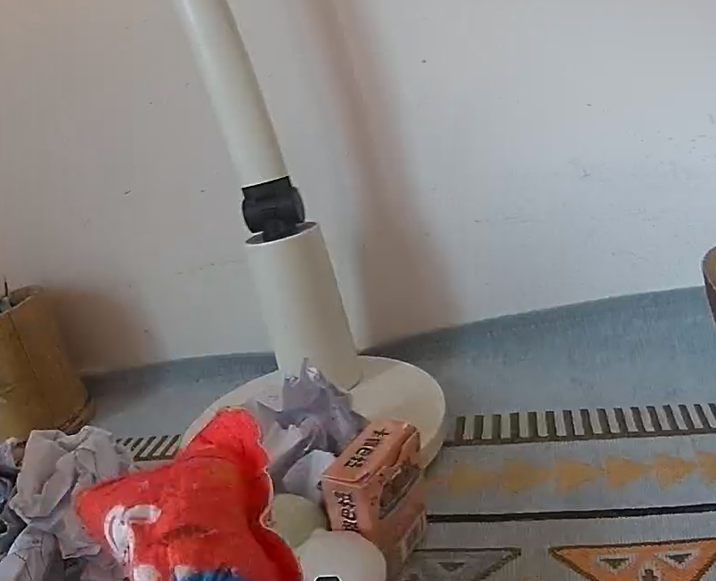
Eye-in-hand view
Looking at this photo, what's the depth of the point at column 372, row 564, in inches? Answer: 6.8in.
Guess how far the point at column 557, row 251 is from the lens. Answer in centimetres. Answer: 35.8cm.
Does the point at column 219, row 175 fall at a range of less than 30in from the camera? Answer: Yes.
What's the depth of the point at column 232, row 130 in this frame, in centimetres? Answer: 30.0cm.
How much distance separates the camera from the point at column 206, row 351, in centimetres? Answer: 43.5cm.
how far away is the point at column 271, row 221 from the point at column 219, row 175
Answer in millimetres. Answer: 97mm.
